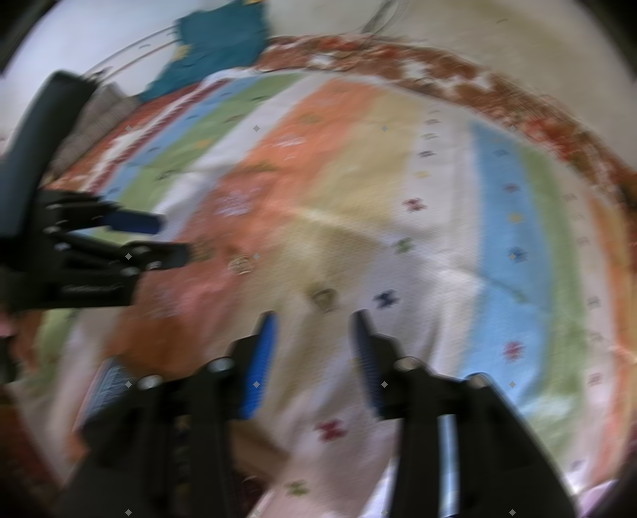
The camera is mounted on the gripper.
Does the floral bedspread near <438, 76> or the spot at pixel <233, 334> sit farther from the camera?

The floral bedspread near <438, 76>.

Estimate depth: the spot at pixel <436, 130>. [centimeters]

About 33.6 cm.

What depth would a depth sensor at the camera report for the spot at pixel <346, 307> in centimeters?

About 19.9 cm.

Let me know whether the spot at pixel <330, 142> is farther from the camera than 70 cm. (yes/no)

No.

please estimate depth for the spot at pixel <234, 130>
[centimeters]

About 34.8 cm.

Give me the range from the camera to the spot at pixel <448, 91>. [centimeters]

About 43.1 cm.

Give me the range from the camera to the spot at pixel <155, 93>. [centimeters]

About 52.4 cm.

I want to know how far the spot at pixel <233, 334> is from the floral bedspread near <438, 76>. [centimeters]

About 72.7 cm.

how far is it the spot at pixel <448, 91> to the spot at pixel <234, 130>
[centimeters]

About 50.8 cm.

